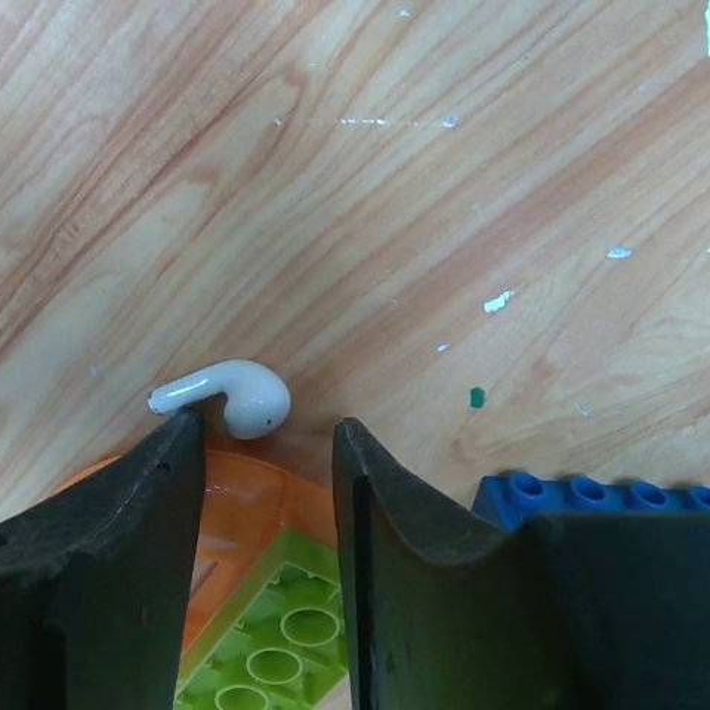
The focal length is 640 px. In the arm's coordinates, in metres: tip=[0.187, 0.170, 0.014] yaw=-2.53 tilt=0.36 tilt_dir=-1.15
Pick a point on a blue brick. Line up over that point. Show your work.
Blue brick: pixel (516, 496)
Where the gripper would land: (265, 428)
Error right in the image ≈ 0.061 m
Error up in the image ≈ -0.018 m
Image right, in the arm's axes = (cos(yaw), sin(yaw)) = (cos(-2.53), sin(-2.53)) = (-0.819, -0.574)
Image up, in the arm's axes = (-sin(yaw), cos(yaw)) = (0.574, -0.819)
Move = error right × image right + error up × image up = 0.061 × (-0.819, -0.574) + (-0.018) × (0.574, -0.819) = (-0.060, -0.020) m
Goal = tip + move = (0.187, 0.170) + (-0.060, -0.020) = (0.127, 0.150) m
Length of the move = √((-0.060)² + (-0.020)²) = 0.063 m
Lined up before the move (within 0.02 m)? 0.063 ≥ 0.02, so no
